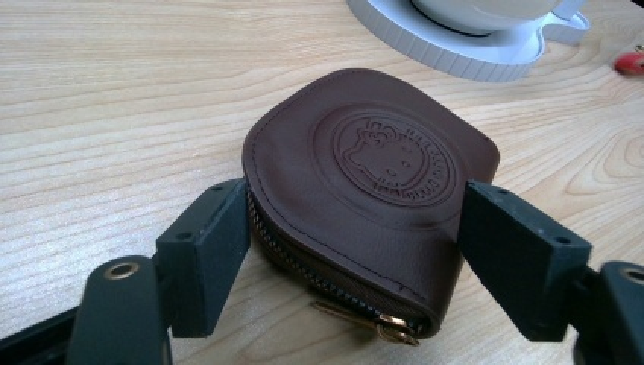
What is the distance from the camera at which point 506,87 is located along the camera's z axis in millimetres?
240

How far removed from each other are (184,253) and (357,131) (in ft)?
0.27

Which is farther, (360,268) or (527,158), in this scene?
(527,158)

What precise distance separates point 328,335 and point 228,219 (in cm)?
5.9

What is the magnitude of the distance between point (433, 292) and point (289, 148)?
0.06 m

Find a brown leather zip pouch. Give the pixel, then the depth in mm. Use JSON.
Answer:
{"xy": [365, 160], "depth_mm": 120}

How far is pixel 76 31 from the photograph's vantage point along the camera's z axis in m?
0.16

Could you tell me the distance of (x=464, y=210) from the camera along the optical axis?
0.308 feet

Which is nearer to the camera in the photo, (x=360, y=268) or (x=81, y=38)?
(x=360, y=268)

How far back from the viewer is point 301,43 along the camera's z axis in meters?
0.21

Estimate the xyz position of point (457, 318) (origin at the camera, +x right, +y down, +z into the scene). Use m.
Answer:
(0.052, 0.052, 0.126)

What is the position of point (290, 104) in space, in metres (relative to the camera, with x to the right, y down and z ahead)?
(-0.012, -0.030, 0.128)

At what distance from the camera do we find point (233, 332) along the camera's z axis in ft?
0.34

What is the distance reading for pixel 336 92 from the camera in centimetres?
14.1

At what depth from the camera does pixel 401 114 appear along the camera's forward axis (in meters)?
0.14

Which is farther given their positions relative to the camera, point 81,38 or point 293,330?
point 81,38

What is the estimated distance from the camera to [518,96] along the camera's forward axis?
0.776 ft

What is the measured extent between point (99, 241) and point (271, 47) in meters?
0.14
